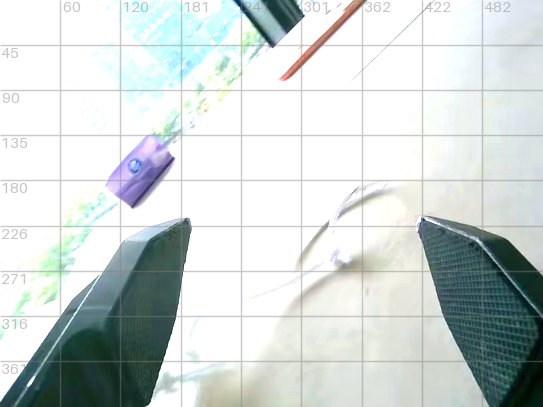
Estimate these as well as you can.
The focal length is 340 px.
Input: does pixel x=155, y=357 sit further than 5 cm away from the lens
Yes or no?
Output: yes
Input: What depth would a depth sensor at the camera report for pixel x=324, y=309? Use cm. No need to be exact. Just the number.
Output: 16
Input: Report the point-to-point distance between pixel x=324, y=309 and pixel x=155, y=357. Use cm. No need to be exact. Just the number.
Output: 10
